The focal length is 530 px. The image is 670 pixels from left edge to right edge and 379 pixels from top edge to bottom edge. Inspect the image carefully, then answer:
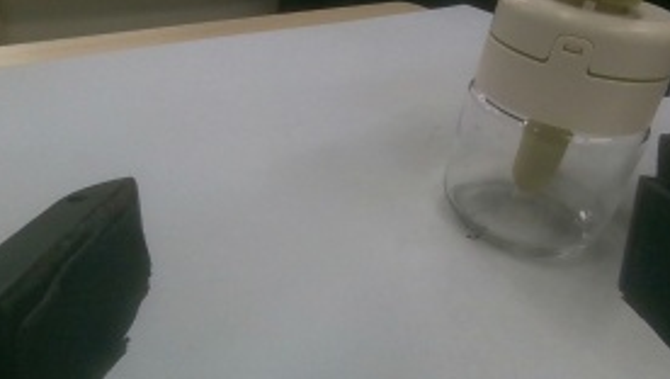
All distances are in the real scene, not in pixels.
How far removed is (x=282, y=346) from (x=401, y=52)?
1.209 feet

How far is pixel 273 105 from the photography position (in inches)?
14.29

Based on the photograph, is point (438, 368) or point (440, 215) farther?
point (440, 215)

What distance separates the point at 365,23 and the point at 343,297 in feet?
1.378

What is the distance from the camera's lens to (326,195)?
0.278 m

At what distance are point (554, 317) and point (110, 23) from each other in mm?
1609

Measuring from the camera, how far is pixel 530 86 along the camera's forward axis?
0.746 ft

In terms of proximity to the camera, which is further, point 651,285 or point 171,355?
point 171,355

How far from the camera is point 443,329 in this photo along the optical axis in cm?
21.1

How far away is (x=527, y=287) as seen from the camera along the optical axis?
0.781ft

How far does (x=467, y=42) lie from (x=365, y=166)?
309 mm

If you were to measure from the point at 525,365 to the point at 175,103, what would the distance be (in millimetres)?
260

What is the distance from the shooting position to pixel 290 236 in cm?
24.6

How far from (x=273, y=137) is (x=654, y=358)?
22.3 cm

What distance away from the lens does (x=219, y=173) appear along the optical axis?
11.13 inches

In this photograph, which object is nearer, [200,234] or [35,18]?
[200,234]

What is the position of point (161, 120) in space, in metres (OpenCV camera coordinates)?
(-0.108, -0.043, 0.325)

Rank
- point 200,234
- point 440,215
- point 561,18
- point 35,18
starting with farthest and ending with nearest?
point 35,18, point 440,215, point 200,234, point 561,18

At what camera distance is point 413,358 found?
7.72 inches

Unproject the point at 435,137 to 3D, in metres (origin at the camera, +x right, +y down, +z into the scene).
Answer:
(0.068, -0.036, 0.355)

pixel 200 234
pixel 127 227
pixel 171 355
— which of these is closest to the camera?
pixel 127 227

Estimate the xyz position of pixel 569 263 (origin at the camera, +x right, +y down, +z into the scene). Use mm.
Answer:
(113, 36, 257)

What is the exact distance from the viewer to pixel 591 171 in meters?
0.235
